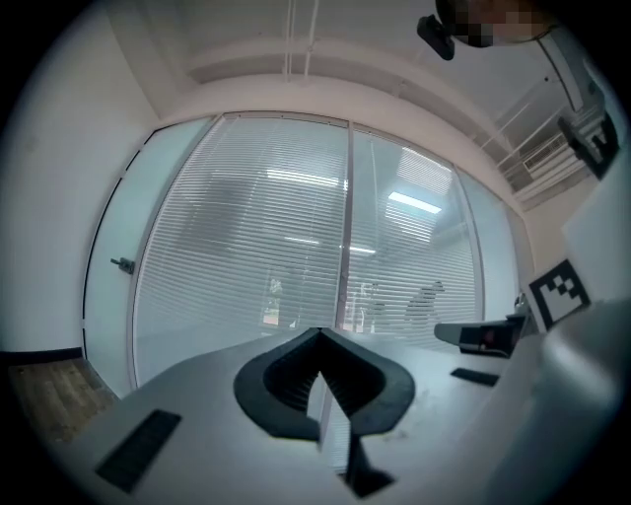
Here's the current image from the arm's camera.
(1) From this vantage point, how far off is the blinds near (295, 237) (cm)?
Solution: 69
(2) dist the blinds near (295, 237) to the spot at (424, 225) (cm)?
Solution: 77
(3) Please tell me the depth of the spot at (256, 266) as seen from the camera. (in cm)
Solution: 64
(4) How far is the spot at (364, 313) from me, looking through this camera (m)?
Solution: 0.62
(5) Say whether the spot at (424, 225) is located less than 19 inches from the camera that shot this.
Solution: no
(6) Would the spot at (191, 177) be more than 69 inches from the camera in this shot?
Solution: no
